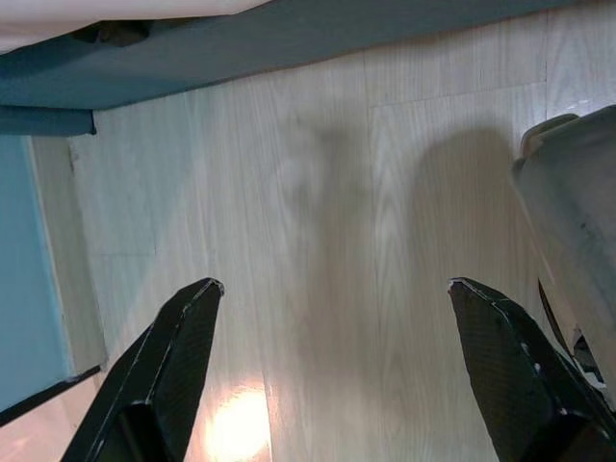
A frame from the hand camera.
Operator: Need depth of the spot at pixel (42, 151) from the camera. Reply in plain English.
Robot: Depth: 625 mm.
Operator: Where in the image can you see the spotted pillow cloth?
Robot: The camera can't see the spotted pillow cloth from here.
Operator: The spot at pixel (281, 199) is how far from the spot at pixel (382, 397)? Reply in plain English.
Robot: Looks like 290 mm.
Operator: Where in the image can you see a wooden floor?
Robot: (319, 192)
